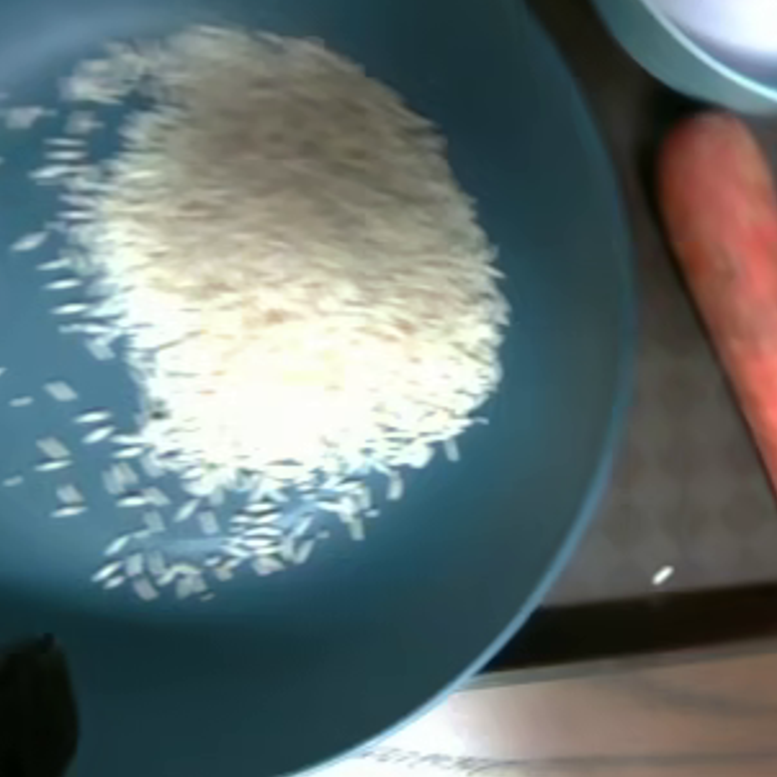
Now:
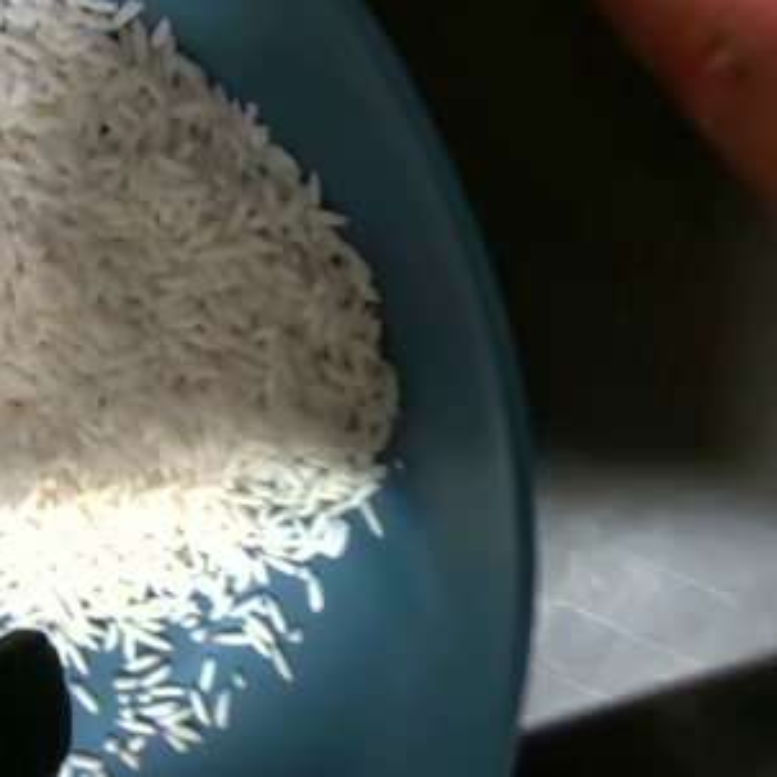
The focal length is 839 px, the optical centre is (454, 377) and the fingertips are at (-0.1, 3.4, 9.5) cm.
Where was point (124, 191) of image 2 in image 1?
[390, 217]
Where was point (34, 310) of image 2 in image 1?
[309, 262]
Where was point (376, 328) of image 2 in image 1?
[499, 339]
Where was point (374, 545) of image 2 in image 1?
[448, 465]
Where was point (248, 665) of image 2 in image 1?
[332, 525]
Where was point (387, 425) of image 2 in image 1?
[484, 395]
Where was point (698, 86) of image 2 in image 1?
[704, 273]
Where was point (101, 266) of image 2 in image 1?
[361, 252]
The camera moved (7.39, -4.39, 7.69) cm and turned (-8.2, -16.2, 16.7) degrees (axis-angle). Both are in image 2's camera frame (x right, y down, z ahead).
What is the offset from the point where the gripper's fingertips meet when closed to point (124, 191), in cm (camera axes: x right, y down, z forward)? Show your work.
Same point in image 1: (390, 217)
Lens distortion: small
With the camera's turn undone = (390, 217) rotated by (8.2, 16.2, -16.7) degrees = (565, 78)
Parallax in x = 565 - 124 = 441 px
Pixels from centre = 565 - 454 = 111 px
Depth = (focal length * move right - pixels from centre * move ahead) / parallax = (839 * 7.39 - 111 * 7.69) / 441 = (6200.21 - 853.59) / 441 = 5346.62 / 441 = 12.1 cm
Right of the camera = (x - centre x) * depth / focal length = (124 - 454) * 12.1 / 839 = -4.8 cm
Down from the camera = (y - centre y) * depth / focal length = (191 - 377) * 12.1 / 839 = -2.7 cm
From the fingertips = (right, down, depth) - fingertips = (-4.8, -2.7, 12.1) - (-0.1, 3.4, 9.5) = (-4.7, -6.1, 2.6) cm
Is that point where the fingertips would close? no
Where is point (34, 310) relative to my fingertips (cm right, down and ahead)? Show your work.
Same point in image 1: (309, 262)
Lens distortion: small
With the camera's turn undone = (309, 262) rotated by (8.2, 16.2, -16.7) degrees = (499, 153)
Parallax in x = 499 - 34 = 465 px
Pixels from centre = 499 - 454 = 45 px
Depth = (focal length * move right - pixels from centre * move ahead) / parallax = (839 * 7.39 - 45 * 7.69) / 465 = (6200.21 - 346.05) / 465 = 5854.16 / 465 = 12.6 cm
Right of the camera = (x - centre x) * depth / focal length = (34 - 454) * 12.6 / 839 = -6.3 cm
Down from the camera = (y - centre y) * depth / focal length = (310 - 377) * 12.6 / 839 = -1.0 cm
From the fingertips = (right, down, depth) - fingertips = (-6.3, -1.0, 12.6) - (-0.1, 3.4, 9.5) = (-6.2, -4.4, 3.1) cm
Is that point where the fingertips would close? no
